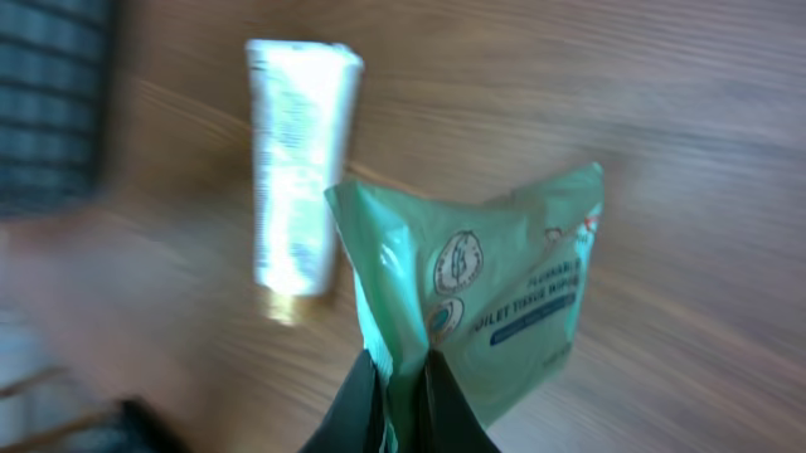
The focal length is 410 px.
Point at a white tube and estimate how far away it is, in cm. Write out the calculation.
Location: (306, 73)
Edges: (304, 42), (304, 295)
Size in pixels = 295 - 42 = 253 px
Physical size ~ 19.5 cm
Distance = focal length * physical size / size in pixels = 410 * 19.5 / 253 = 31.6 cm
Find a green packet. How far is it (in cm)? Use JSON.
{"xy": [496, 320], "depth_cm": 13.2}
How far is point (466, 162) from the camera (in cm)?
28.6
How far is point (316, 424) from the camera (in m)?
0.37
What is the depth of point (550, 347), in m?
0.17
